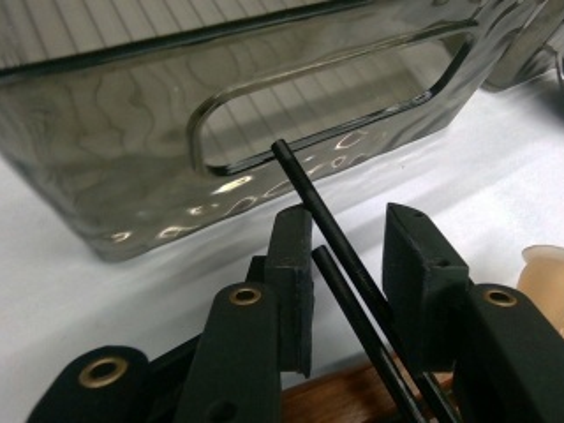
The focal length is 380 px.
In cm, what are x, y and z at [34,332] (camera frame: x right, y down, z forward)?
(-6.9, 3.4, 11.3)

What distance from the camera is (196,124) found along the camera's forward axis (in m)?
0.082

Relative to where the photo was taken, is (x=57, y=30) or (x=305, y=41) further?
(x=57, y=30)

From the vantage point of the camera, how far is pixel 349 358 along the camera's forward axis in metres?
0.118

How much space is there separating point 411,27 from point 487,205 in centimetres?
9.2

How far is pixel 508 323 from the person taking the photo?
0.194ft

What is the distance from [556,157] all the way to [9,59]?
230mm

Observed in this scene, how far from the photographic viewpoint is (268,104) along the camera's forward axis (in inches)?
6.14

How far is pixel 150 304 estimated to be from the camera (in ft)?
0.390

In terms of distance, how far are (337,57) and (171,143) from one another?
4.1 cm

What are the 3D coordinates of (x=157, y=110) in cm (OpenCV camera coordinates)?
(-2.3, -1.9, 7.3)

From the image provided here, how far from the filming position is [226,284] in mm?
125

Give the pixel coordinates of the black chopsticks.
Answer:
[342, 265]

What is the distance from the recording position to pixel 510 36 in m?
0.116

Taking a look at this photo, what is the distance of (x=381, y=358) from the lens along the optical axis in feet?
0.267

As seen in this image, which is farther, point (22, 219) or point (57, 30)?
point (57, 30)

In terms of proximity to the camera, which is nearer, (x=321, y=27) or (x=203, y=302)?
(x=321, y=27)

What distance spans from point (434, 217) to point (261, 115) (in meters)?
0.079
